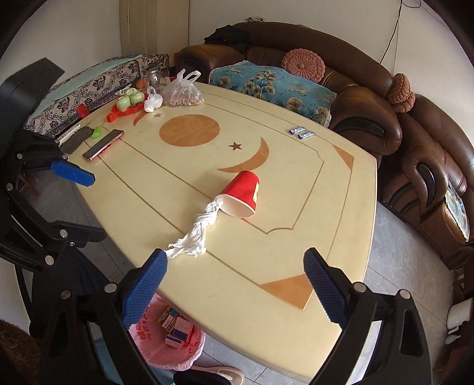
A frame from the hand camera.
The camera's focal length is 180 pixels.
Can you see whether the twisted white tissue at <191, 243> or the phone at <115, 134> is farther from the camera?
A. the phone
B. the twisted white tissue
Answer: A. the phone
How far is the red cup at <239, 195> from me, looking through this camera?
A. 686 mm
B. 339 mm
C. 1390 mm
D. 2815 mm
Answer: B. 339 mm
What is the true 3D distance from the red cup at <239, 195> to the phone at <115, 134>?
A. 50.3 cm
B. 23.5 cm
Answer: A. 50.3 cm
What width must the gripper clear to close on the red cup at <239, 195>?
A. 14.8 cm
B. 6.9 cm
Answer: B. 6.9 cm
